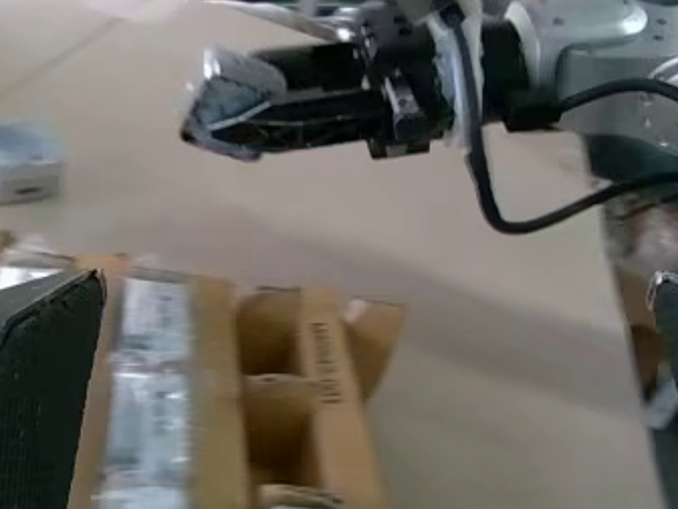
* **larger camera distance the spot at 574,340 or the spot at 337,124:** The spot at 574,340.
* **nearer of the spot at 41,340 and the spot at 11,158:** The spot at 41,340.
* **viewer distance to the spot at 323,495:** 23.4 cm.
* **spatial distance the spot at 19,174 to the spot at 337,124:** 15.4 cm.
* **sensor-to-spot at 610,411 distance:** 36.3 cm.
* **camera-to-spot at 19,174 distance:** 36.9 cm.
